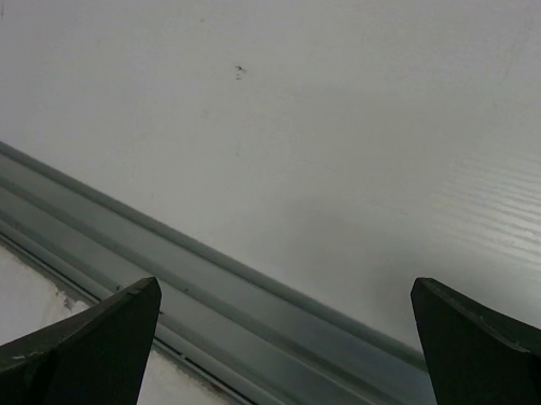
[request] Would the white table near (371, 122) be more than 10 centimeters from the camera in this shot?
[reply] yes
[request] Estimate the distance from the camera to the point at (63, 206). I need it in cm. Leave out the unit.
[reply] 35.3
